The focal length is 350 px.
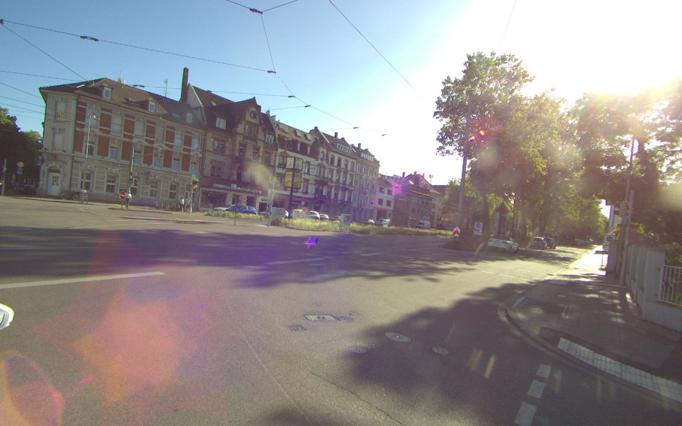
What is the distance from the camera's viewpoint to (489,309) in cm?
746

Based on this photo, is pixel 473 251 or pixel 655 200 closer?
pixel 655 200

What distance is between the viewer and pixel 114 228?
535 inches

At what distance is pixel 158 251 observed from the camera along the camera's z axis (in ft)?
31.1

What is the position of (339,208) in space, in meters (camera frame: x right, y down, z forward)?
(-0.61, -2.87, 77.43)

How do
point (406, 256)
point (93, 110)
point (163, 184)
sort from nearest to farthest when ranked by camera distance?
point (406, 256)
point (93, 110)
point (163, 184)

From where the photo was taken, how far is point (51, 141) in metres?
38.2

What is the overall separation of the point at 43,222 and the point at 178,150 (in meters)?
38.0

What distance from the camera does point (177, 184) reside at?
48046 millimetres

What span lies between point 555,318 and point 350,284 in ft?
13.8

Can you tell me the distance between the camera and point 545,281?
13.7 m

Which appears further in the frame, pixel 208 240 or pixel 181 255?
pixel 208 240

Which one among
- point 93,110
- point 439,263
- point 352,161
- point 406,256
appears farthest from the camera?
point 352,161

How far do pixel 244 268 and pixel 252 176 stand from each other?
5162 centimetres

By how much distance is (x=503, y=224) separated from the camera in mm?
45890

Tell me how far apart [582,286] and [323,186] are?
203ft

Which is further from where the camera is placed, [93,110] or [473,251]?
[93,110]

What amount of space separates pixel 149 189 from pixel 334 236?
31988mm

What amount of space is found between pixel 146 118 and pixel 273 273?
4471 cm

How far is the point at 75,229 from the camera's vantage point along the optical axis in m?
11.7

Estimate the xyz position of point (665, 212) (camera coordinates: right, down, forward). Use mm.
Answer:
(17842, -519, 19359)

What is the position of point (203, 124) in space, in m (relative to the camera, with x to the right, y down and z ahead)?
(-20.15, -13.66, 50.64)

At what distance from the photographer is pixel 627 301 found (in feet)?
31.6
